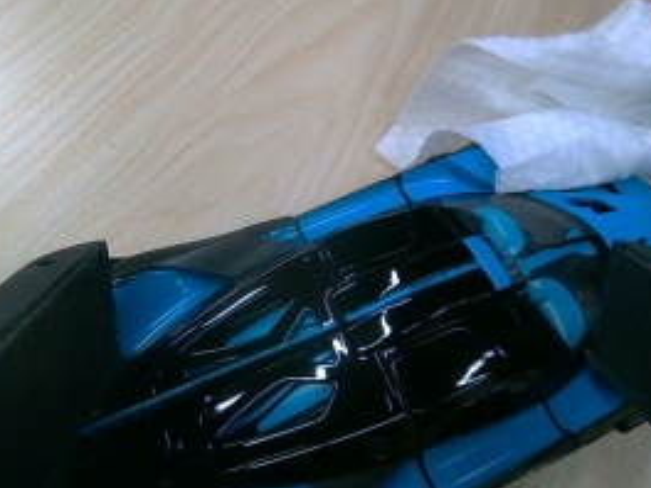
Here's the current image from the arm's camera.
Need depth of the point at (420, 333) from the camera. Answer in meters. 0.091 meters
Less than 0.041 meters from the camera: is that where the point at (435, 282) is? no
